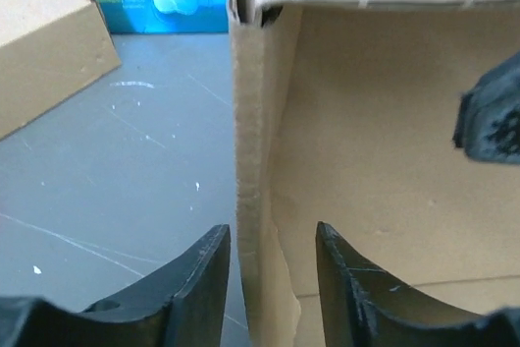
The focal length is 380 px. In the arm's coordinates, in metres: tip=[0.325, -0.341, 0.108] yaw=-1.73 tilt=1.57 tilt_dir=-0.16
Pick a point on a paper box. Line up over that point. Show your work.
Paper box: pixel (340, 140)
Where the gripper would land: (273, 320)
Offset right in the picture ≈ 0.031 m
Offset up in the picture ≈ 0.047 m
Picture right, in the arm's axes = (cos(yaw), sin(yaw)) = (cos(-1.73), sin(-1.73)) = (-0.159, -0.987)
Picture up, in the arm's axes = (-sin(yaw), cos(yaw)) = (0.987, -0.159)
Move = offset right * picture right + offset up * picture up = 0.031 * (-0.159, -0.987) + 0.047 * (0.987, -0.159) = (0.041, -0.038) m
Target = tip + move = (0.325, -0.341) + (0.041, -0.038) = (0.366, -0.379) m
Length of the move = sqrt(0.041^2 + (-0.038)^2) = 0.056 m
Lined up to begin with (within 0.02 m)? 0.056 >= 0.02, so no
